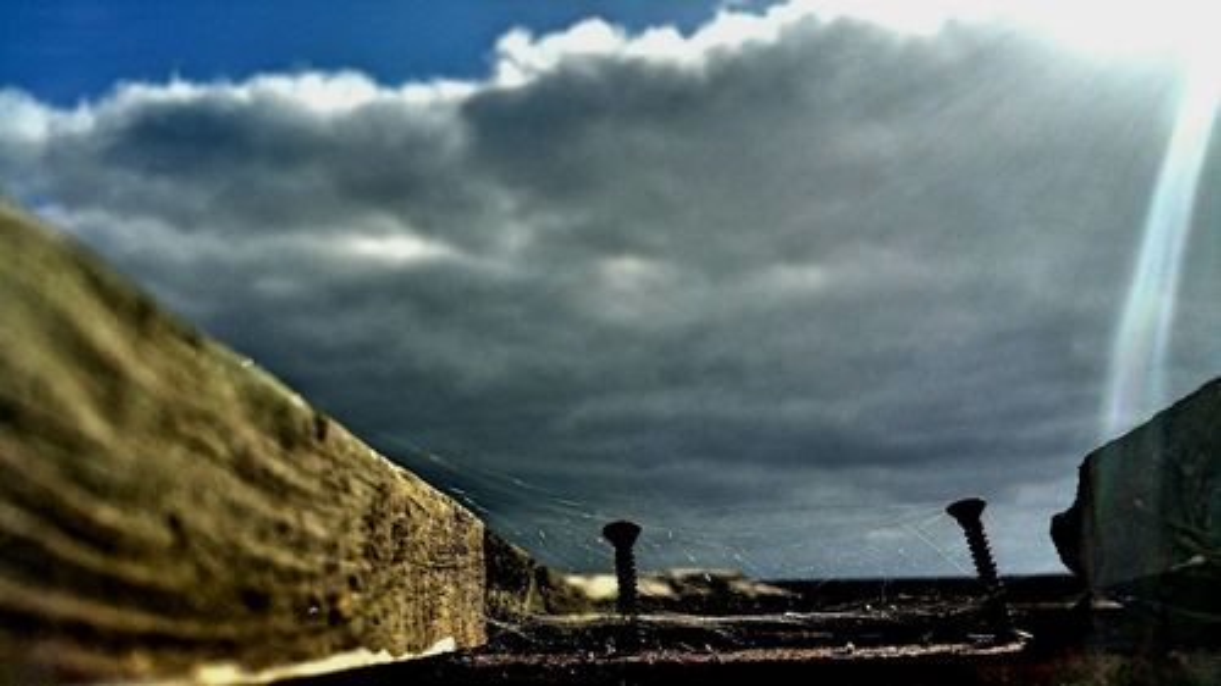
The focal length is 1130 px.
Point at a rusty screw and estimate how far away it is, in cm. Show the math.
Position in the image: (982, 557)
Endpoints: (963, 499), (1009, 633)
Size in the image = sqrt((1009 - 963)**2 + (633 - 499)**2) = 142 px
True size ~ 3.0 cm
Depth = focal length * true size / size in the image = 1130 * 3.0 / 142 = 23.9 cm
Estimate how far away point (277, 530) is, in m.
0.08
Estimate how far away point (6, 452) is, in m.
0.07
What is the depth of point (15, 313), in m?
0.07
